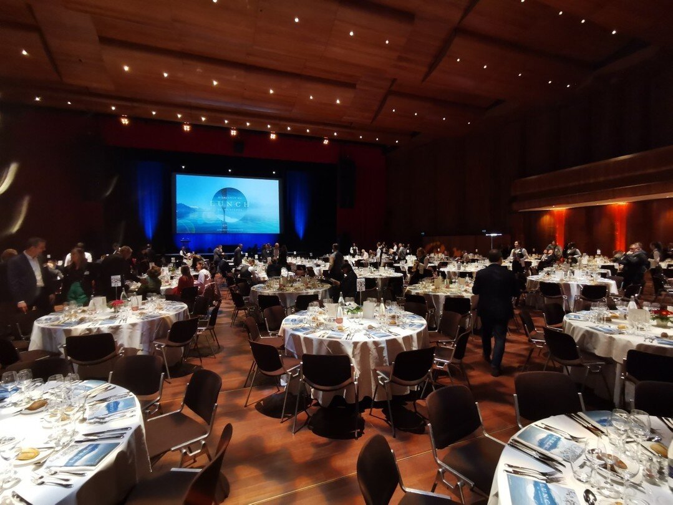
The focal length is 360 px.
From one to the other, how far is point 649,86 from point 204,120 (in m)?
15.6

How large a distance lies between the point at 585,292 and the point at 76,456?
8343mm

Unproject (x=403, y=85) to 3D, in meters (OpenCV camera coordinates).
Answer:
(2.29, -5.67, 12.22)

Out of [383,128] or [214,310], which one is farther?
[383,128]

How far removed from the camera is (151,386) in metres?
3.07

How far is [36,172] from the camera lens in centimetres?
1321

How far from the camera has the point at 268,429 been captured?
3707 mm

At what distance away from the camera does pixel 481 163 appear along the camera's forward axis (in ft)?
55.1

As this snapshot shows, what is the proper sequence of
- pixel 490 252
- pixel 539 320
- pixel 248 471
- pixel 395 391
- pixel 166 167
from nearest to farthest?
pixel 248 471 < pixel 395 391 < pixel 490 252 < pixel 539 320 < pixel 166 167

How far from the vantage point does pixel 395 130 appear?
17.8 m

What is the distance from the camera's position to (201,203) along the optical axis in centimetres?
1741

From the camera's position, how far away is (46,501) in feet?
4.79

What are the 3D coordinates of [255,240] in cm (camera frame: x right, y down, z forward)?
(-427, -61, 1892)

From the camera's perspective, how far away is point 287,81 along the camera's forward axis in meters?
11.3

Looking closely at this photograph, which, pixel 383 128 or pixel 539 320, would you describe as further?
pixel 383 128

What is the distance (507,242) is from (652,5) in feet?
29.7

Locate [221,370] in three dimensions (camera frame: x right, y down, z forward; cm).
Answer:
(-172, 176, 538)

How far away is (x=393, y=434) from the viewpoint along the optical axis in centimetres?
354

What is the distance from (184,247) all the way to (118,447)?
15171 millimetres

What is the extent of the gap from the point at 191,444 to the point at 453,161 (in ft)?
59.3

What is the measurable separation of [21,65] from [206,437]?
12.2 m

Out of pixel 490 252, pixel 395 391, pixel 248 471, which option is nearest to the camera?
pixel 248 471

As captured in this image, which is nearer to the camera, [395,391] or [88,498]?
[88,498]
